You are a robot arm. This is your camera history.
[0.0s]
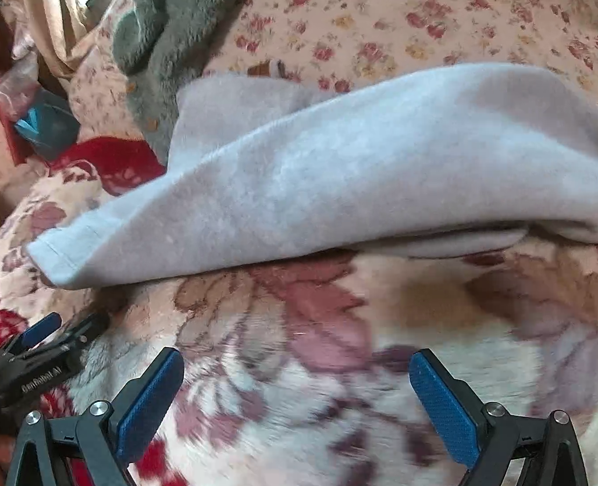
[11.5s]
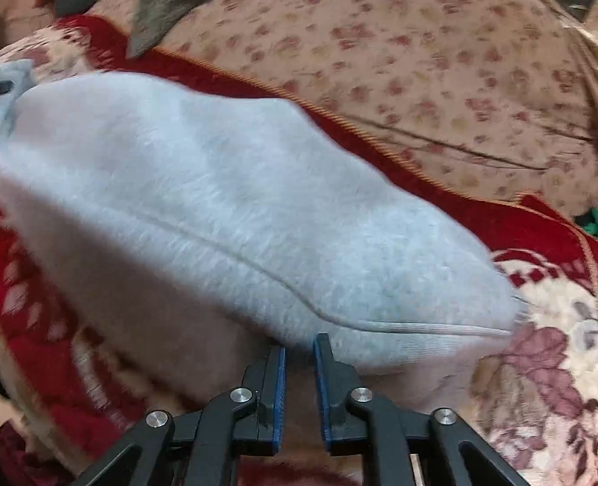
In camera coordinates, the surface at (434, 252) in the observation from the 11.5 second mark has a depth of 16 cm.
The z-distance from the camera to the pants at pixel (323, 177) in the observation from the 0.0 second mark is 14 cm.
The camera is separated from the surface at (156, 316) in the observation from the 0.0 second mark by 18 cm.
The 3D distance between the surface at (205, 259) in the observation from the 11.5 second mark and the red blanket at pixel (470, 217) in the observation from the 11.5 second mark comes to 40 cm.
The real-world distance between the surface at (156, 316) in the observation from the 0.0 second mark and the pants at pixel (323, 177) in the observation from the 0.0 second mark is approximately 16 cm.
